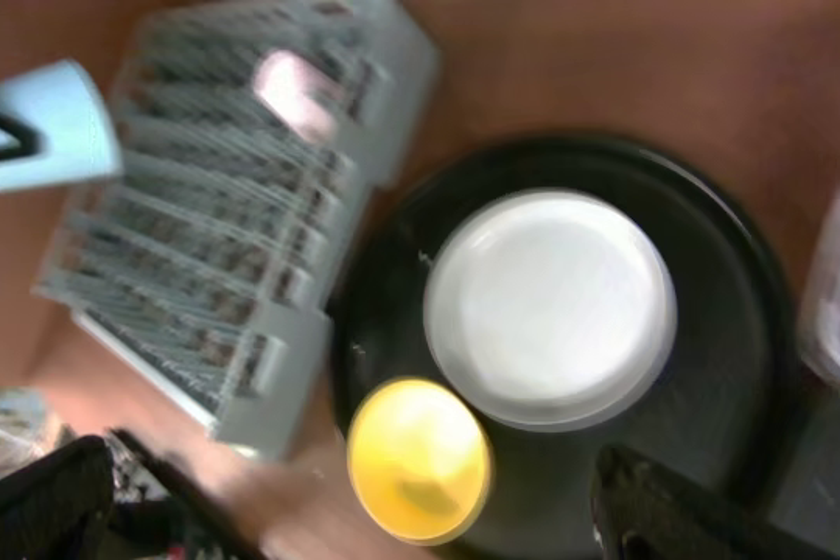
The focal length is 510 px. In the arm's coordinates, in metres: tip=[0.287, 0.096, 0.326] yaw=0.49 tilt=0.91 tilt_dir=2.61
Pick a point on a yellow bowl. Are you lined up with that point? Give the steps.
Yellow bowl: at (417, 448)
Spot straight below the gripper: (613, 448)
Error right in the image ≈ -0.158 m
Error up in the image ≈ -0.001 m
Image right, in the arm's axes = (cos(yaw), sin(yaw)) = (cos(0.49), sin(0.49)) = (0.882, 0.471)
Image up, in the arm's axes = (-sin(yaw), cos(yaw)) = (-0.471, 0.882)
Move = error right × image right + error up × image up = -0.158 × (0.882, 0.471) + (-0.001) × (-0.471, 0.882) = (-0.139, -0.075) m
New position = tip + move = (0.287, 0.096) + (-0.139, -0.075) = (0.148, 0.021) m
Length of the move = √((-0.139)² + (-0.075)²) = 0.158 m
Lined up (within 0.02 m)? 0.158 ≥ 0.02, so no
